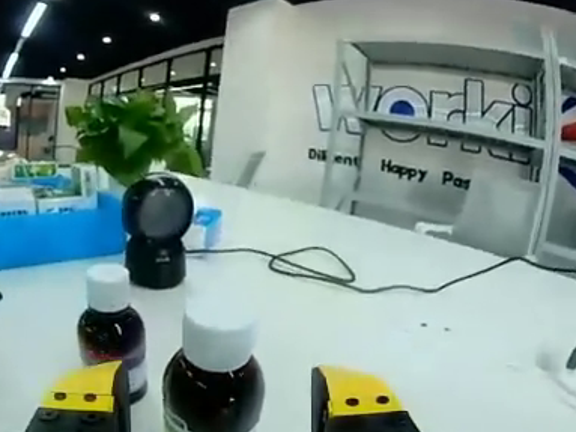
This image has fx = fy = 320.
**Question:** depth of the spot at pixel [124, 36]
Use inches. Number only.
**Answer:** 164.0

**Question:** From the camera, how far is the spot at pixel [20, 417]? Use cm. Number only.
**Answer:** 12.1

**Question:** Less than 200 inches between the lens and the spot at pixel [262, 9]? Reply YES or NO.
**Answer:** YES

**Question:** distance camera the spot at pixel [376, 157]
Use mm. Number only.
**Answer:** 2581

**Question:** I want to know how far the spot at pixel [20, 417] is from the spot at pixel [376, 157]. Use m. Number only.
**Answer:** 2.699

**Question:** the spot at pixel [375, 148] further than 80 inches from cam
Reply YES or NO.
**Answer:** YES

